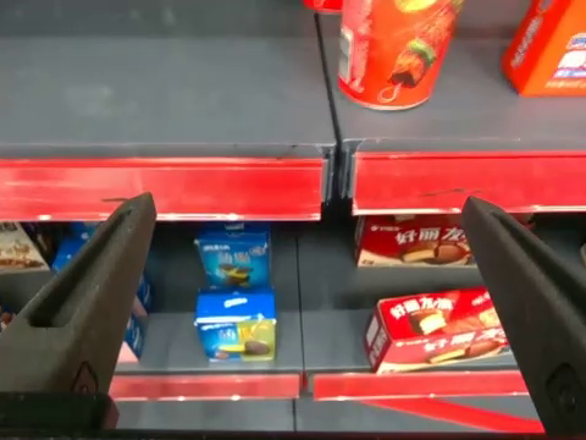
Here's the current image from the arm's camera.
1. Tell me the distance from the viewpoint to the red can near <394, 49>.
0.236 m
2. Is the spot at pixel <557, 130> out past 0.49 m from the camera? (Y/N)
N
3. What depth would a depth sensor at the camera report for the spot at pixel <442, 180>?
0.249 m
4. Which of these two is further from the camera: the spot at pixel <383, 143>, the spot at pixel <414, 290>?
the spot at pixel <414, 290>
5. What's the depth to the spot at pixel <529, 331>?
0.091 m
